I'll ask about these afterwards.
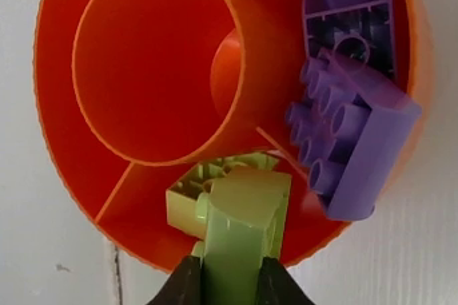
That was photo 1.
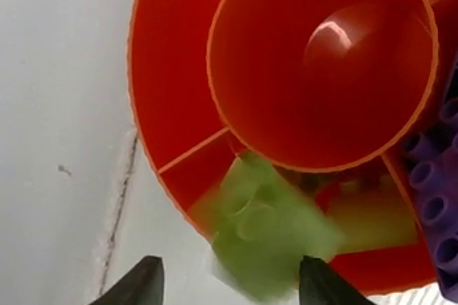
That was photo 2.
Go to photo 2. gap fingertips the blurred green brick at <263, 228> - 1.6 centimeters.
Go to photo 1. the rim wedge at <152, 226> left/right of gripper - Left.
